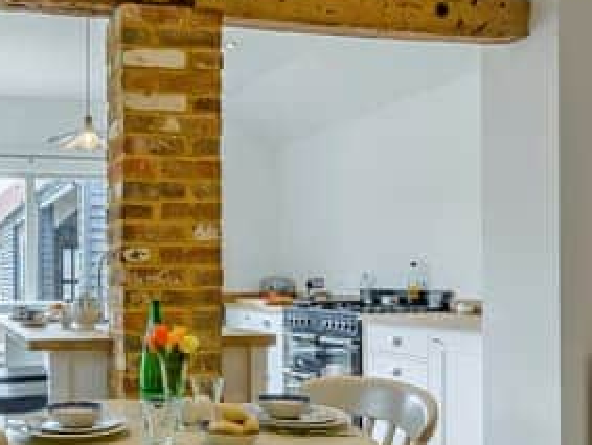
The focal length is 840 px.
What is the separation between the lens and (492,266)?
3646 millimetres

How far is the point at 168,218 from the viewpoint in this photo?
2.89 meters

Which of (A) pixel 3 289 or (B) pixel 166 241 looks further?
(A) pixel 3 289

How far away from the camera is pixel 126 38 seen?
2.83 metres

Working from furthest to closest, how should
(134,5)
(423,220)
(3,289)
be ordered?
1. (3,289)
2. (423,220)
3. (134,5)

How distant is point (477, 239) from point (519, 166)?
168cm

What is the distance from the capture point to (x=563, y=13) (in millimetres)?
3390

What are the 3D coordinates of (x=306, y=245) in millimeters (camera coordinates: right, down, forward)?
(71, 199, 7147)

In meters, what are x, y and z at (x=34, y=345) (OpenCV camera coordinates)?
(-0.97, 0.46, 2.98)

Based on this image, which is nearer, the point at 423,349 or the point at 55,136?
the point at 423,349

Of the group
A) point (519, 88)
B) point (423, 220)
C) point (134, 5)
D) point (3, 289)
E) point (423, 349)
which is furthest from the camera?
point (3, 289)

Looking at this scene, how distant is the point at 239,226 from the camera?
740 cm

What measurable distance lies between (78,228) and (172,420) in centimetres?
528

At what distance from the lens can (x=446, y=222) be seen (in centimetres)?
547

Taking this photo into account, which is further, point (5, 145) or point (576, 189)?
point (5, 145)

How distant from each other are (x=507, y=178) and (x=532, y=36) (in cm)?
56

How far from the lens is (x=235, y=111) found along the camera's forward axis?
7184mm

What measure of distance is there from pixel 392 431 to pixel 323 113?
14.8 feet

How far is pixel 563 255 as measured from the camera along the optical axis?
10.9 feet

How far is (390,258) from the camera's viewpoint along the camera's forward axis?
6.02 m

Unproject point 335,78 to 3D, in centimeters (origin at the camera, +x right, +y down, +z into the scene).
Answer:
(25, -98, 593)

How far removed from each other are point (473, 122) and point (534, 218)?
1927mm

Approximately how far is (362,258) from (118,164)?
12.0ft
